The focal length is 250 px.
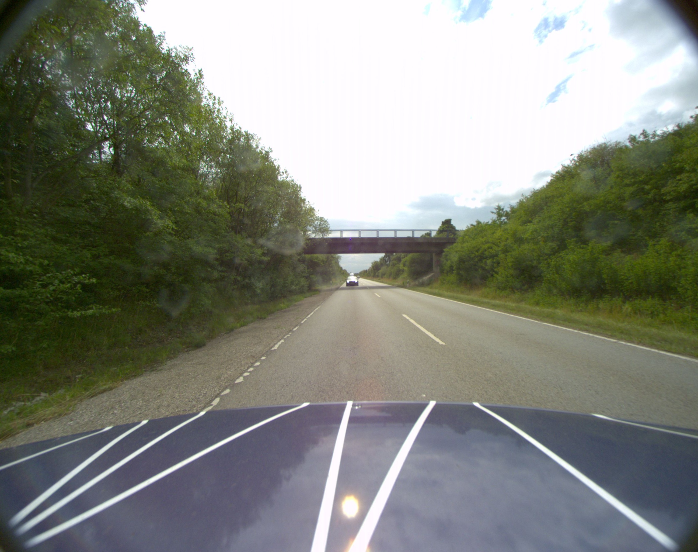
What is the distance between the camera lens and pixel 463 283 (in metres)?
21.7

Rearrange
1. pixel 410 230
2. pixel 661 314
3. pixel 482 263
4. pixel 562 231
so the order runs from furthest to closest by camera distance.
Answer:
pixel 410 230, pixel 482 263, pixel 562 231, pixel 661 314

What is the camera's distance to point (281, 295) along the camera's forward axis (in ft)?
61.2

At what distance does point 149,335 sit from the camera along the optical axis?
7.10 meters

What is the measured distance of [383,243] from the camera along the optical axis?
3336 cm

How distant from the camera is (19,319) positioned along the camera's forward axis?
193 inches

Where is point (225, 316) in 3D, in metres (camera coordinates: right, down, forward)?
(-5.45, 1.65, 10.72)

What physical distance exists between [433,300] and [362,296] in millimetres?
5763

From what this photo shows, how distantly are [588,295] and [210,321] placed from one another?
1536 centimetres

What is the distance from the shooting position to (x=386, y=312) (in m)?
10.8

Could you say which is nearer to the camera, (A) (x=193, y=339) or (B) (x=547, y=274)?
(A) (x=193, y=339)

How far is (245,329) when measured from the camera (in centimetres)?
922

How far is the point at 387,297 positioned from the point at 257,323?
31.1 ft

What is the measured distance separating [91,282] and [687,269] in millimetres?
18141

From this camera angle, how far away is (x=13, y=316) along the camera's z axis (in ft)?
13.8

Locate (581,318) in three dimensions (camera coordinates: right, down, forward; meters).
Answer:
(8.64, 1.48, 9.15)

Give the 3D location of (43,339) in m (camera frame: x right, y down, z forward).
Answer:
(-6.03, 1.19, 4.82)

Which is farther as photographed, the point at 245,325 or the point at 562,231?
the point at 562,231

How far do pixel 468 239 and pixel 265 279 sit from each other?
919 inches

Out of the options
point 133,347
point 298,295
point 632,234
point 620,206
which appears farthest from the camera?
point 298,295

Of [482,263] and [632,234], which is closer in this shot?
[632,234]

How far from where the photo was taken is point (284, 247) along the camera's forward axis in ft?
62.1

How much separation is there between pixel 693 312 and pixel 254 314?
1555 centimetres
